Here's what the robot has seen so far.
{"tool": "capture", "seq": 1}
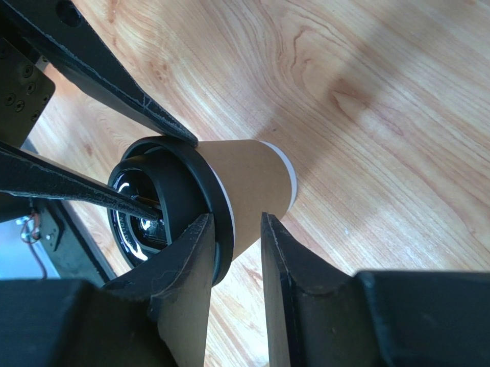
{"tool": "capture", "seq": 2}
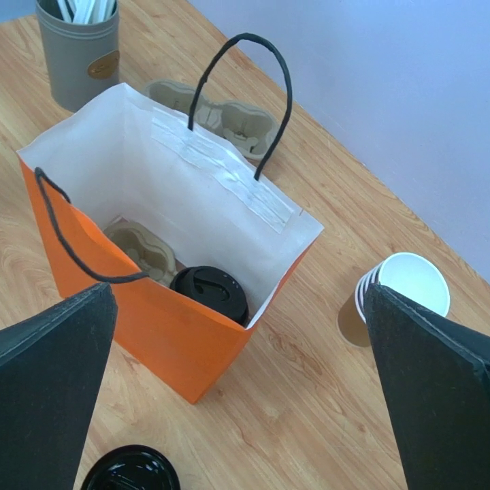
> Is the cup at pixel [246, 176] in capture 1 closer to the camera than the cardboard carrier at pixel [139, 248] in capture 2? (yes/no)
yes
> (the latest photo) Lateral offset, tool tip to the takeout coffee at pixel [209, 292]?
1.3in left
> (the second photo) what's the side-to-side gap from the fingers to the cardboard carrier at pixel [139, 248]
5.0in left
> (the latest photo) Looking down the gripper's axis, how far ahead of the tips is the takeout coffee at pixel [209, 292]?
around 6.6in
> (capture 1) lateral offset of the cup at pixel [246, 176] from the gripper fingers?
0.2in right
